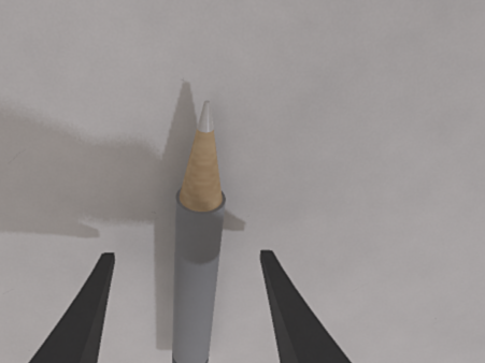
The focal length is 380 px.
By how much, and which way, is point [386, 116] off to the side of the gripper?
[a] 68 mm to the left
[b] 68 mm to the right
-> b
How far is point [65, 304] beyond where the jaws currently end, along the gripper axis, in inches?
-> 0.4 in
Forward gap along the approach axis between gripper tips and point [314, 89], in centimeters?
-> 0.9 cm
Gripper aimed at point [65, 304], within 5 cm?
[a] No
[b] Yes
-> a
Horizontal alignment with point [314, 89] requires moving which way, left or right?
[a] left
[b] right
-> b
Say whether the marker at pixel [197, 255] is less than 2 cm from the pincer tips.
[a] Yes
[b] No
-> a
